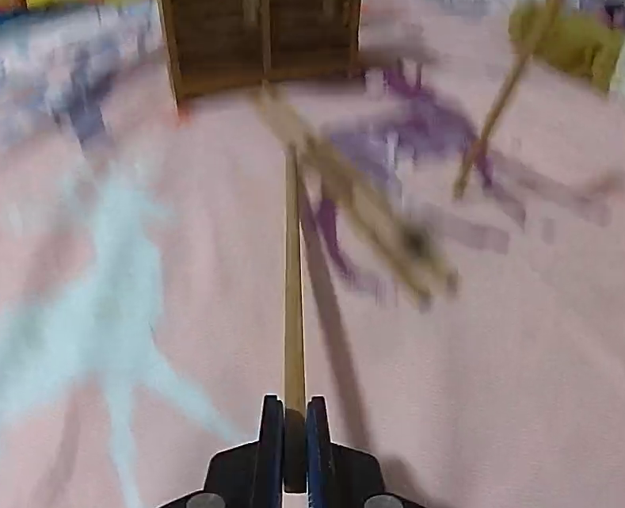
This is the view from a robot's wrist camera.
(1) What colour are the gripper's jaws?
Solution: Black
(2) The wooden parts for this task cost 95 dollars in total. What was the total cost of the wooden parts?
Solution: 95 dollars
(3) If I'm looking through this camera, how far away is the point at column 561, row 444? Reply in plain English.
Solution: Approximately 0.156 metres.
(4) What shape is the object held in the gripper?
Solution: Long, thin and straight
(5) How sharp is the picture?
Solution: Much of the scene is blurred, while the gripper looks sharper.
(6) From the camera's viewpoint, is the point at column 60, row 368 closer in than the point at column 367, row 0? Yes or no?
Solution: Yes
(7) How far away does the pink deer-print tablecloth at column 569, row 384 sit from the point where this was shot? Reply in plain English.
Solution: Roughly 0.175 metres.
